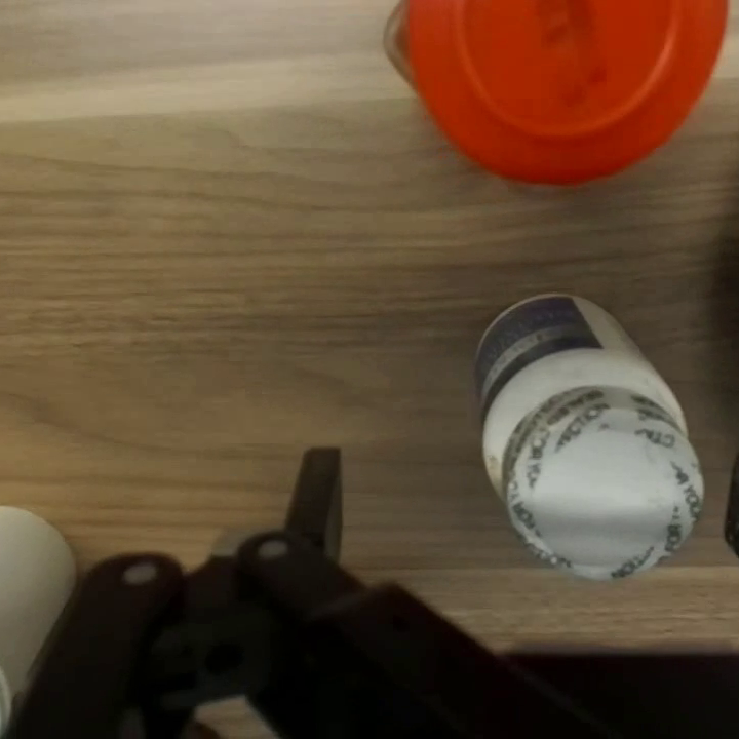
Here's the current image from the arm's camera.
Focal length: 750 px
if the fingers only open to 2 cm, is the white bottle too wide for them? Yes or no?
yes
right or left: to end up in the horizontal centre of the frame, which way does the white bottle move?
left
